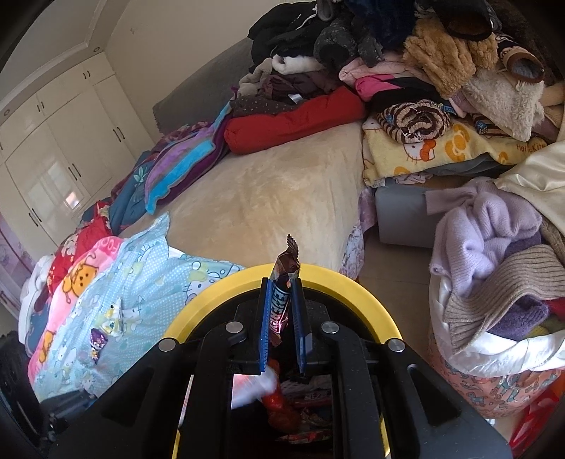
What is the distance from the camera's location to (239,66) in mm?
1122

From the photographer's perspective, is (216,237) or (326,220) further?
(326,220)

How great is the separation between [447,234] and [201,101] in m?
1.822

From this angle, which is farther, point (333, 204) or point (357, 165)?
point (357, 165)

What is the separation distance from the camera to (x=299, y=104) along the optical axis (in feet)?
2.208

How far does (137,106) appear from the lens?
6.936ft

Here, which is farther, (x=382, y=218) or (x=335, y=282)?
(x=382, y=218)

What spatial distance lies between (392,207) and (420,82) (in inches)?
15.54

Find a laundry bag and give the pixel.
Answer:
(494,290)

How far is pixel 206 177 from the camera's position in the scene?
0.771 m

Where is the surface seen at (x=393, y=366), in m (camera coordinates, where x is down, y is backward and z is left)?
(0.045, -0.055, -0.037)

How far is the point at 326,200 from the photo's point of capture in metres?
0.499

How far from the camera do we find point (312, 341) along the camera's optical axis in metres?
0.076

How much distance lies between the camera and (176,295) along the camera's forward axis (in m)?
0.312

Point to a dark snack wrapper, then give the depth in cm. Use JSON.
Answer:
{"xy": [283, 304], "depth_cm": 11.5}

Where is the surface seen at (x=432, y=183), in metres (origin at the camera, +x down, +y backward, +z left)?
(-0.146, -0.523, -0.456)

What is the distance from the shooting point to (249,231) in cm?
39.5

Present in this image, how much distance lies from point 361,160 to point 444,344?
22.24 inches

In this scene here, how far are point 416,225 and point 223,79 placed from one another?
1.513 m
